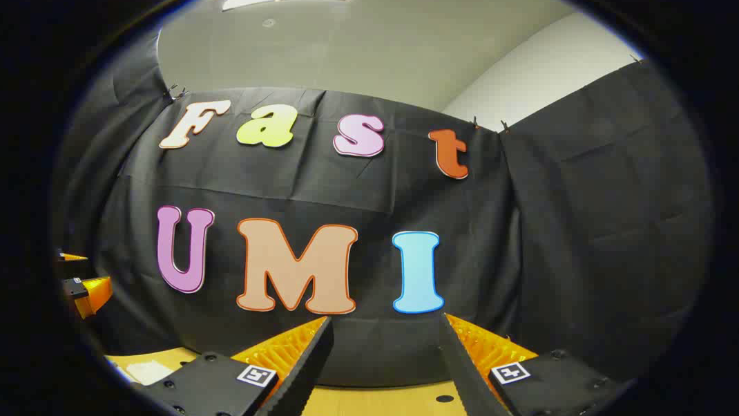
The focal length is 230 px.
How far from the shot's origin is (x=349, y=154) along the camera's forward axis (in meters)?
0.757

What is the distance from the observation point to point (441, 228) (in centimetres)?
72.5

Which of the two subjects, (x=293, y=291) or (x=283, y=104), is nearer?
(x=293, y=291)

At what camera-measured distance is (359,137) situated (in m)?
0.785

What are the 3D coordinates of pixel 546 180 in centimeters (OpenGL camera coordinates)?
(80.1, 16.5, -76.6)

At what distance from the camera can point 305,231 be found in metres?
0.642

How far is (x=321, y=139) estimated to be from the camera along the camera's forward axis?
0.760m

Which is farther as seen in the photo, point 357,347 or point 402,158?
point 402,158

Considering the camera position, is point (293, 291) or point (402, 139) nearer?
point (293, 291)

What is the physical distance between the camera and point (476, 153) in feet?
3.082

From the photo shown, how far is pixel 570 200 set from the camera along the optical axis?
0.632 m

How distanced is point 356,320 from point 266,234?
0.401m

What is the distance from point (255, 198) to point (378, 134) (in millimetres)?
516

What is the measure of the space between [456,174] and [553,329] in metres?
0.852

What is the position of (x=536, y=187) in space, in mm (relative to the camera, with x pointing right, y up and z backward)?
(773, 125, -812)

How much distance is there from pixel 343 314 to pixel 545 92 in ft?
5.493

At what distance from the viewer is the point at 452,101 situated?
1.919m

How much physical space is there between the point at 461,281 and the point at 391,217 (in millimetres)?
340

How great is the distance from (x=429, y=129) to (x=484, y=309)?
2.812 feet

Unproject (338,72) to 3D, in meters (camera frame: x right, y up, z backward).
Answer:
(-0.295, 1.340, -1.571)

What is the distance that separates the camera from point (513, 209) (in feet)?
2.853
